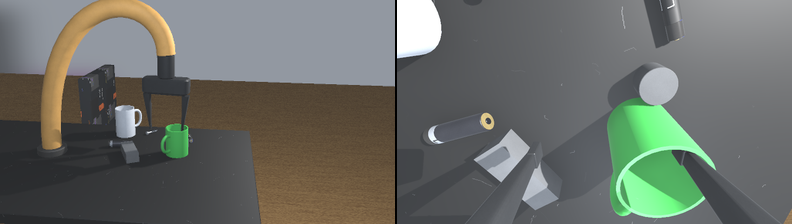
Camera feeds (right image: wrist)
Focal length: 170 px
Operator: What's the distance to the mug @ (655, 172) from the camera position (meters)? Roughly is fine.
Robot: 0.18m.
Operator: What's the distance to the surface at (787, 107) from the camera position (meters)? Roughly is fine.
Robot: 0.20m.
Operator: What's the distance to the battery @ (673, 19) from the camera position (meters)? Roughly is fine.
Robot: 0.14m.
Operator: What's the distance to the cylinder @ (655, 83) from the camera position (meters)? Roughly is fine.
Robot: 0.15m.
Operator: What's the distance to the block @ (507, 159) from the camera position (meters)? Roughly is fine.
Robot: 0.19m.
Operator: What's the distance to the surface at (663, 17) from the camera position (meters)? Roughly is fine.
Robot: 0.15m.
